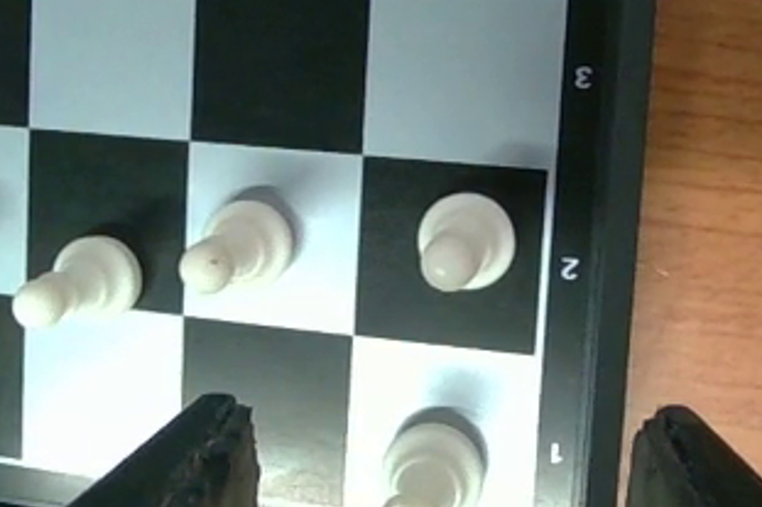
Q1. What's the span of the white pawn near <94, 277> along its longest direction (cm)? Answer in JSON.
A1. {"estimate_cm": 2.1}

Q2. Please report the distance between the lens and the white pawn near <94, 277>. [cm] Answer in JSON.
A2. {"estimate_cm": 16.5}

